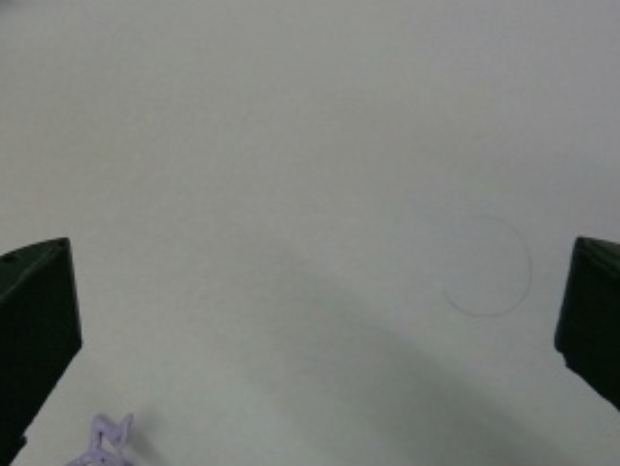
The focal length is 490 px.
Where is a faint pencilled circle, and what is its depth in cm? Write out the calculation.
Position in the image: (485, 274)
Edges: (444, 265), (530, 265)
Size in the image = 530 - 444 = 86 px
Physical size ≈ 2.6 cm
Depth = focal length * physical size / size in the image = 490 * 2.6 / 86 = 14.8 cm
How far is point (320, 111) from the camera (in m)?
0.218
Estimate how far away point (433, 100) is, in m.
0.208
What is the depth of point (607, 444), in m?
0.124
